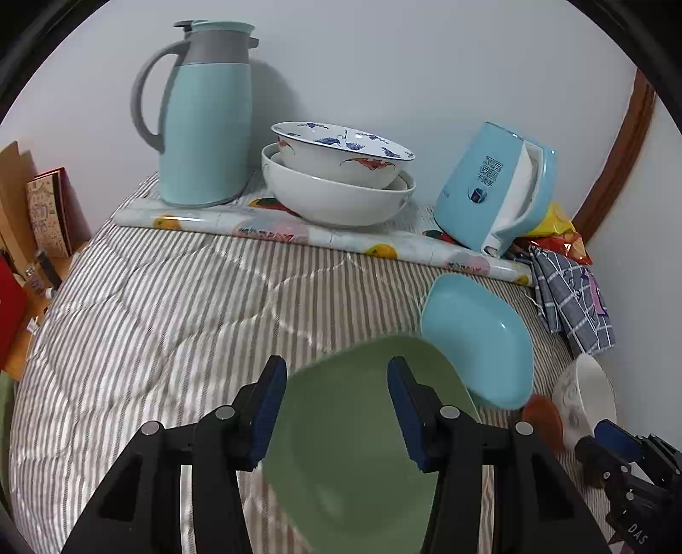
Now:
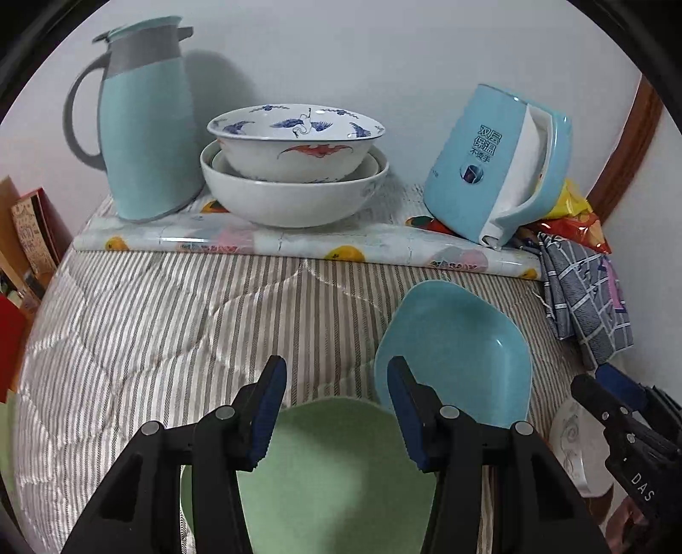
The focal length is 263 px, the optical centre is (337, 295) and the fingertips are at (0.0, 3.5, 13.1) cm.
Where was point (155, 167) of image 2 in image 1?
[214, 158]
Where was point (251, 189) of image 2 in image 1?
[314, 184]
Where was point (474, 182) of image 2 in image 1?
[479, 201]
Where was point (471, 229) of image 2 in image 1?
[474, 241]
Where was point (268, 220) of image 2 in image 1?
[323, 215]
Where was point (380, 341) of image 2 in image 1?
[415, 319]
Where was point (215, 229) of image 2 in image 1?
[271, 219]
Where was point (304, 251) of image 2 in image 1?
[350, 245]
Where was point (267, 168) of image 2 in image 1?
[326, 172]
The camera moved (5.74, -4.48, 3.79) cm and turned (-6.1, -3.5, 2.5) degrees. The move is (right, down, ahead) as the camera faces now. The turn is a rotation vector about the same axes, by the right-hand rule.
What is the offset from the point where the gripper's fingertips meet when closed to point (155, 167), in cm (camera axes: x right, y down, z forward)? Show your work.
Same point in image 1: (214, 158)
Lens distortion: too large to triangulate
Depth by eye ≈ 20.5 cm
Right of the camera ≈ -19.4 cm
Down from the camera ≈ -13.7 cm
From the fingertips = (right, down, depth) − fingertips = (-19.4, -13.7, 20.5) − (0.0, 3.5, 13.1) = (-19.4, -17.2, 7.4) cm
Would closing now pinch that exact spot? no
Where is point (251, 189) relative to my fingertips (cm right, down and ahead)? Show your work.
Same point in image 1: (314, 184)
Lens distortion: too large to triangulate
Depth by eye ≈ 17.9 cm
Right of the camera ≈ -6.5 cm
Down from the camera ≈ -8.0 cm
From the fingertips = (right, down, depth) − fingertips = (-6.5, -8.0, 17.9) − (0.0, 3.5, 13.1) = (-6.5, -11.5, 4.8) cm
Would closing now pinch that exact spot? no
